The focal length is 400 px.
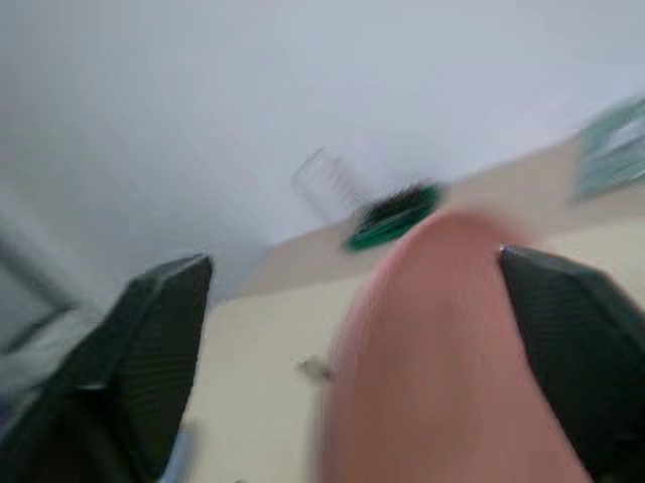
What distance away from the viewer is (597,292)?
0.221 feet

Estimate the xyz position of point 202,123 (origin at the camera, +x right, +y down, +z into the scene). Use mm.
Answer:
(-247, -253, 850)

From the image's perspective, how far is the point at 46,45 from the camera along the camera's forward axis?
0.885 metres

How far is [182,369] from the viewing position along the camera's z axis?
0.076 m

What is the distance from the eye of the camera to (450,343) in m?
0.098

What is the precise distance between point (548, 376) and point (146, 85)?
0.942m

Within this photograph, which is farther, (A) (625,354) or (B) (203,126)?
(B) (203,126)

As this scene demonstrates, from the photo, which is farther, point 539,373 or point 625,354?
point 539,373

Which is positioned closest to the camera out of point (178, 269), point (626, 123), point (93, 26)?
point (178, 269)

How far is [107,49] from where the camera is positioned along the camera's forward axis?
830 millimetres

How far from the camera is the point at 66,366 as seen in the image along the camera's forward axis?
58 mm

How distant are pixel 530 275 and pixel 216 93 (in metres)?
0.811

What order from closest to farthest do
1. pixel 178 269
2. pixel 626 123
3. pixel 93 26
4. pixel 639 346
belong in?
pixel 639 346 → pixel 178 269 → pixel 626 123 → pixel 93 26

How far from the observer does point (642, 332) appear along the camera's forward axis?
0.060 meters

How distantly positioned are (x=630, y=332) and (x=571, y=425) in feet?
0.076

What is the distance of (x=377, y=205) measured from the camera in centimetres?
75.5

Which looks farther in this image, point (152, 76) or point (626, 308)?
point (152, 76)

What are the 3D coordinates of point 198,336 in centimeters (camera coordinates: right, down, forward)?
(-2.6, 2.1, 8.6)

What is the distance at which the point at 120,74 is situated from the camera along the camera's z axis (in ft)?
2.804

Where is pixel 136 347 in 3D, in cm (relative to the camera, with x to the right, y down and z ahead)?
(-2.8, 1.6, 6.1)

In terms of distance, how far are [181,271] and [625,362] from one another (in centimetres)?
7.8

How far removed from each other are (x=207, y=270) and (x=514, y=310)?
7.4cm

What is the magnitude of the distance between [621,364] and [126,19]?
94.4 centimetres
